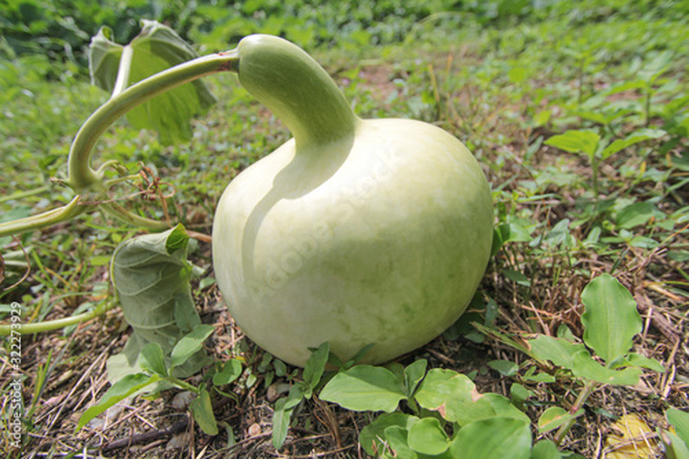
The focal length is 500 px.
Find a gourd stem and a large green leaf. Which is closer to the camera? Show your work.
Gourd stem: pixel (127, 104), depth: about 32.8 cm
Large green leaf: pixel (155, 299), depth: about 39.8 cm
Depths: 32.8 < 39.8
Closer to the camera: gourd stem
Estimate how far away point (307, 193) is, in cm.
34.1
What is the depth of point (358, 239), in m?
0.321
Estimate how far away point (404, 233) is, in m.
0.324
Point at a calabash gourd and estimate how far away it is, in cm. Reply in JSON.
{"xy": [347, 222], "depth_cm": 32.3}
